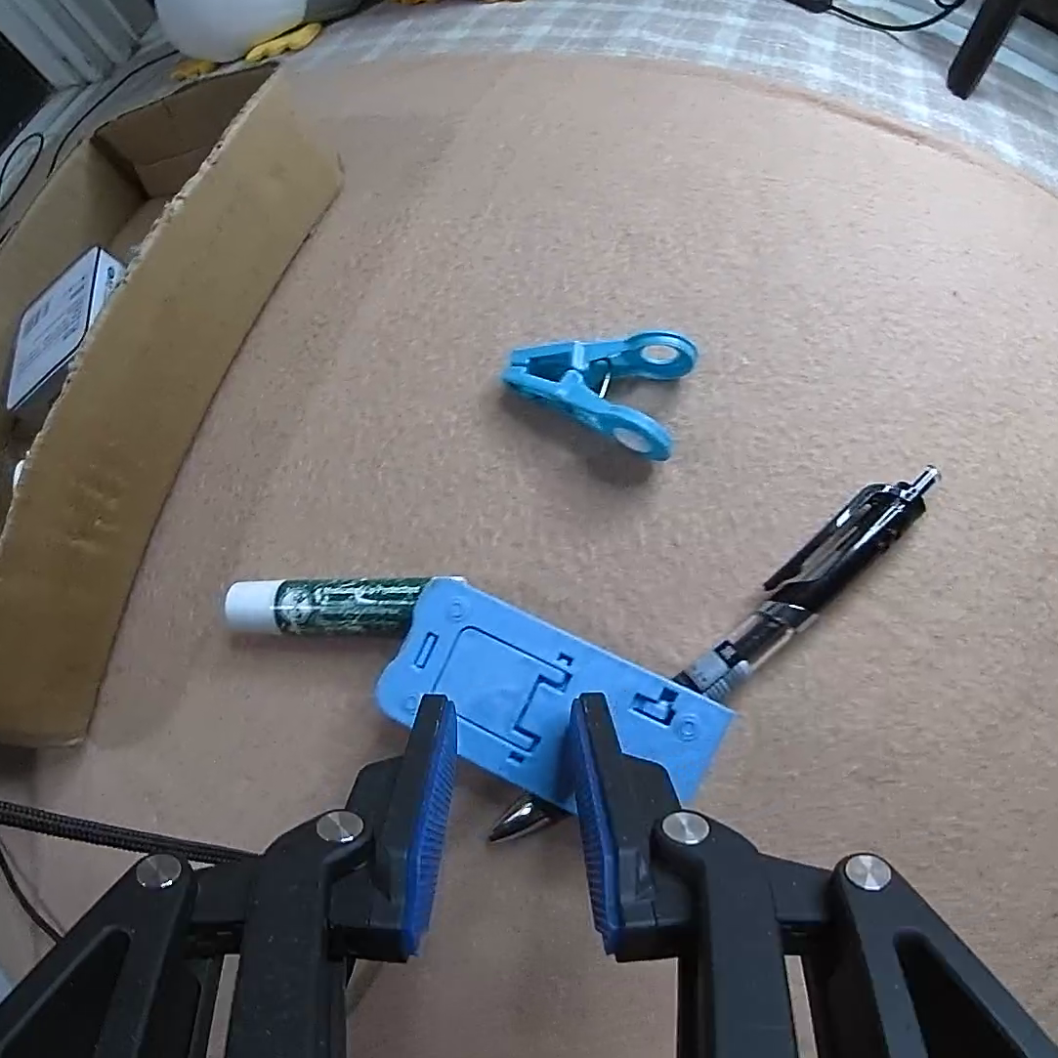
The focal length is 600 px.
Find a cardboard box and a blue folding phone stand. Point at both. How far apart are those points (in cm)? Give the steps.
Cardboard box: at (11, 644), depth: about 13.2 cm
Blue folding phone stand: at (510, 674), depth: about 13.3 cm
Gap in the image plane: about 14.8 cm
Depth gap = 13.3 - 13.2 = 0.1 cm
Straight-line distance = sqrt(gap in the image plane^2 + depth gap^2) = sqrt(14.8^2 + 0.1^2) = 14.8 cm
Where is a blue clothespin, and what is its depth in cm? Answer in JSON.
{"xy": [565, 374], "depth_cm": 16.1}
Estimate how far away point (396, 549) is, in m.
0.167
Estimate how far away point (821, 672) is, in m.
0.134
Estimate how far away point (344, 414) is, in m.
0.182
